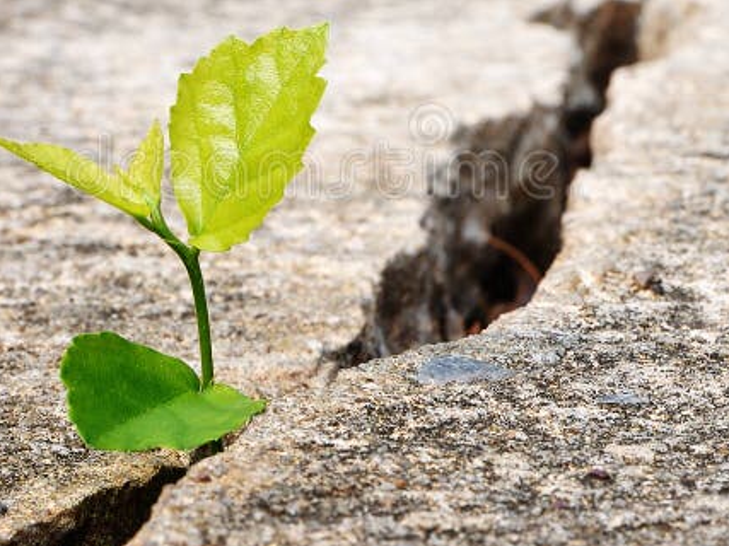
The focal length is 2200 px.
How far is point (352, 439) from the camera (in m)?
0.339
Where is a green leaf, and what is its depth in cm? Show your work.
Location: (243, 130)
Endpoints: (195, 244), (287, 29)
Size in the image = √((287 − 195)² + (244 − 29)²) = 234 px
True size ≈ 3.6 cm
Depth = focal length × true size ÷ size in the image = 2200 × 3.6 ÷ 234 = 33.8 cm
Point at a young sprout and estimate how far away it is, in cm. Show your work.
Location: (217, 209)
Endpoints: (115, 447), (272, 31)
Size in the image = √((272 − 115)² + (447 − 31)²) = 445 px
True size ≈ 6.8 cm
Depth = focal length × true size ÷ size in the image = 2200 × 6.8 ÷ 445 = 33.6 cm
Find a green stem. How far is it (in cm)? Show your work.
Location: (197, 290)
Endpoints: (161, 214), (214, 377)
Size in the image = √((214 − 161)² + (377 − 214)²) = 171 px
True size ≈ 2.6 cm
Depth = focal length × true size ÷ size in the image = 2200 × 2.6 ÷ 171 = 33.5 cm
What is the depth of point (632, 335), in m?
0.369
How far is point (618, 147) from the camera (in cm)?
44.4
